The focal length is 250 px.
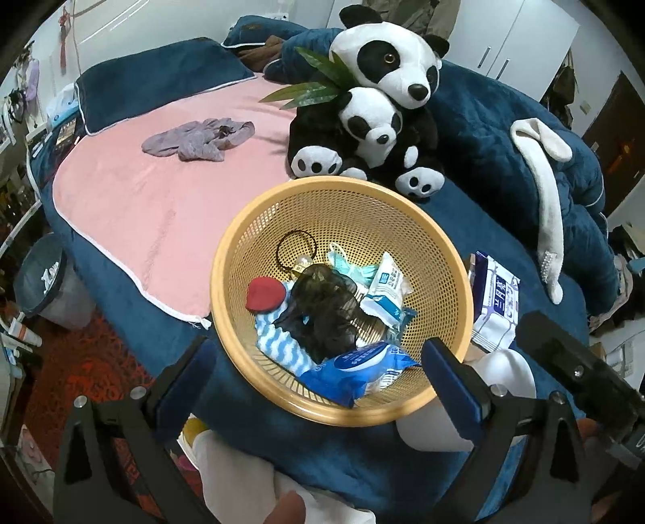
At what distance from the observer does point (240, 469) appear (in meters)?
0.217

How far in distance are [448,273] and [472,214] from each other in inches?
14.22

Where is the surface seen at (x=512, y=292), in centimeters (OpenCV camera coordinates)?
(24.9, 3.1, 25.3)

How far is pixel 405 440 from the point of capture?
224 millimetres

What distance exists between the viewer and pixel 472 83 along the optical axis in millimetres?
455

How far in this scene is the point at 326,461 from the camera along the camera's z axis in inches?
8.49

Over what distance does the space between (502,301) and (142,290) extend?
458 mm

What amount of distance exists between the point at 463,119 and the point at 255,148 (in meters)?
0.502

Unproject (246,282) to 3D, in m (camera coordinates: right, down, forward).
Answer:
(-0.082, 0.015, 0.262)

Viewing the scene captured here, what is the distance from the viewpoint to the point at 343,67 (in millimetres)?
320

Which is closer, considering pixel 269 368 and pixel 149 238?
pixel 269 368

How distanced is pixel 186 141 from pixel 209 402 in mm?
456

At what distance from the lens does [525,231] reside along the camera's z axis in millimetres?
495

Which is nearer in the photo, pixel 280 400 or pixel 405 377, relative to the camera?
pixel 280 400

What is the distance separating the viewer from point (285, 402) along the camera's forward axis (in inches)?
6.42

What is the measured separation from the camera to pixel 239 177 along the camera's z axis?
0.400 metres

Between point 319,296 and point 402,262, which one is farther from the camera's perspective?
point 402,262

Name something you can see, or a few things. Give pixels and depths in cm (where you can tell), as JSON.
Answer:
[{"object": "long cream fabric strip", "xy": [544, 181]}, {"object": "blue bin", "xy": [40, 278]}, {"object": "panda plush", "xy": [387, 100], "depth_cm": 32.6}, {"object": "white-and-blue wipes pack", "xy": [494, 304], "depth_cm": 23.6}, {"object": "blue tissue pack", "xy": [358, 373], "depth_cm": 19.3}, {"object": "grey-purple garment", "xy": [199, 139], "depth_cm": 39.5}]
